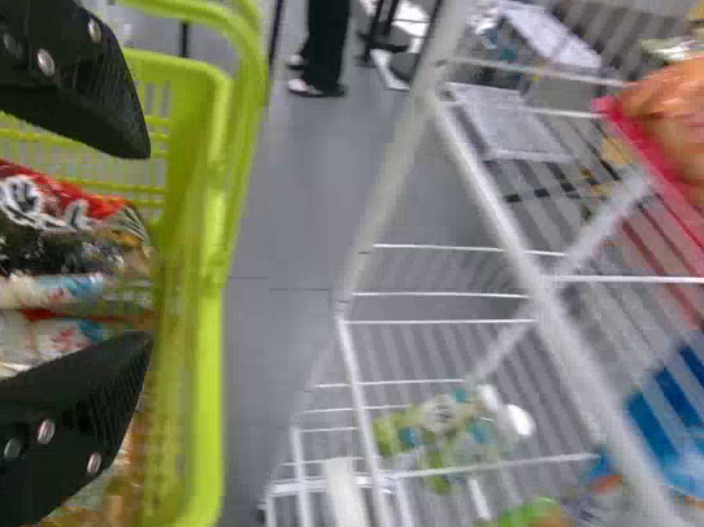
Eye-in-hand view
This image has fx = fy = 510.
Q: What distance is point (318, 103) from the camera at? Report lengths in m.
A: 2.155 metres
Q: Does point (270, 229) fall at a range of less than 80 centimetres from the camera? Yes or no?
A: no
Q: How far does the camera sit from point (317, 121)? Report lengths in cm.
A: 205.9 centimetres
